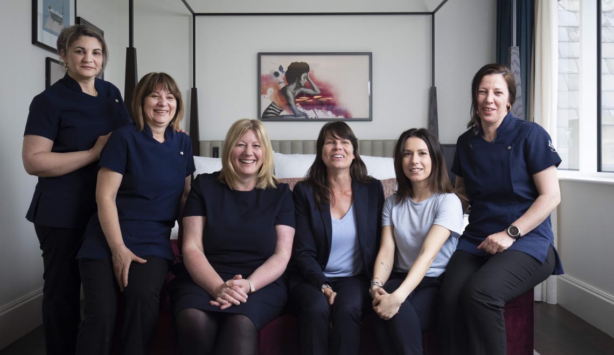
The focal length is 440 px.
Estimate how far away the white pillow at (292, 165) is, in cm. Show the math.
Opposite edges: (274, 157), (314, 159)
Actual size ≈ 30.7 cm
Size in pixels = √((314 - 274)² + (159 - 157)²) = 40 px
Distance = focal length · actual size / size in pixels = 440 · 30.7 / 40 = 337.7 cm
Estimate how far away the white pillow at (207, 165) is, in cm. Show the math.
Opposite edges: (194, 166), (222, 166)
Actual size ≈ 20.9 cm
Size in pixels = 222 - 194 = 28 px
Distance = focal length · actual size / size in pixels = 440 · 20.9 / 28 = 328.4 cm
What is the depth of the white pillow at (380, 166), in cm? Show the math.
Opposite edges: (360, 157), (393, 160)
Actual size ≈ 24.6 cm
Size in pixels = √((393 - 360)² + (160 - 157)²) = 33 px
Distance = focal length · actual size / size in pixels = 440 · 24.6 / 33 = 328.0 cm
